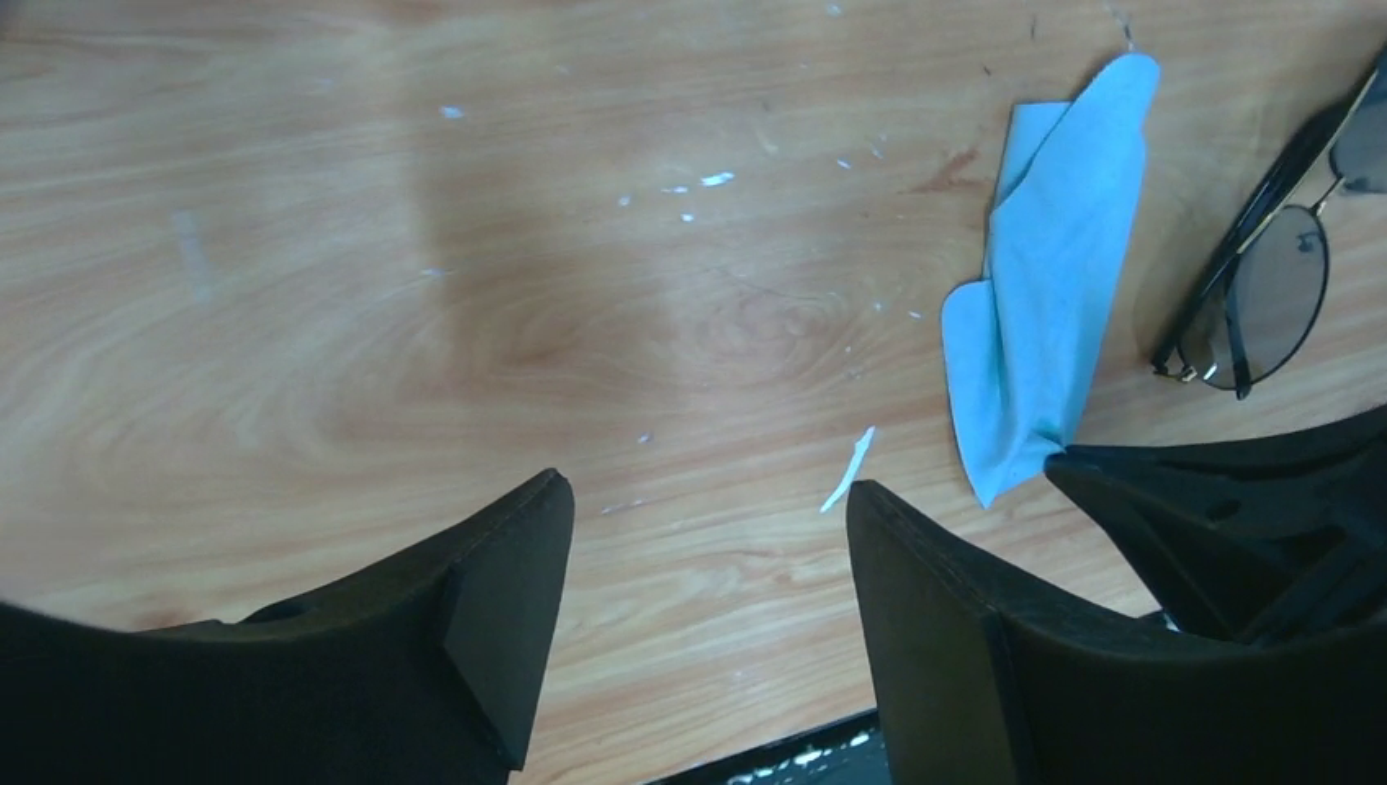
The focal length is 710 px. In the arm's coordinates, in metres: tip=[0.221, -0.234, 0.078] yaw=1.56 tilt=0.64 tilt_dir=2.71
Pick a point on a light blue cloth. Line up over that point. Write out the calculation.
Light blue cloth: at (1027, 314)
Where the gripper would land: (640, 398)
Offset right in the picture: about 0.129 m
Offset up in the picture: about 0.021 m
Picture right, in the arm's axes = (cos(yaw), sin(yaw)) = (cos(1.56), sin(1.56)) = (0.011, 1.000)
Picture up, in the arm's axes = (-sin(yaw), cos(yaw)) = (-1.000, 0.011)
Move = offset right * picture right + offset up * picture up = 0.129 * (0.011, 1.000) + 0.021 * (-1.000, 0.011) = (-0.020, 0.129) m
New position = tip + move = (0.221, -0.234) + (-0.020, 0.129) = (0.201, -0.105) m
Distance to move = sqrt((-0.020)^2 + 0.129^2) = 0.131 m
Lined up to begin with (within 0.02 m)? 0.131 >= 0.02, so no
